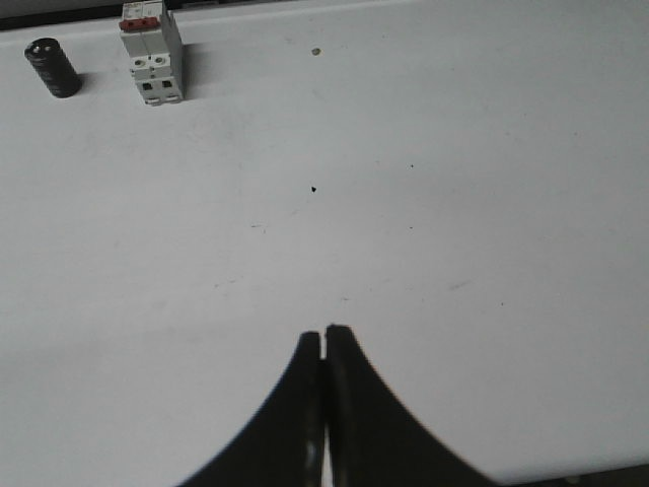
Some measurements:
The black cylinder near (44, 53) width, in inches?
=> 1.1 in
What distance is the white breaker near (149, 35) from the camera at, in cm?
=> 42.3 cm
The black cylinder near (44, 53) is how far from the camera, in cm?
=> 44.2 cm
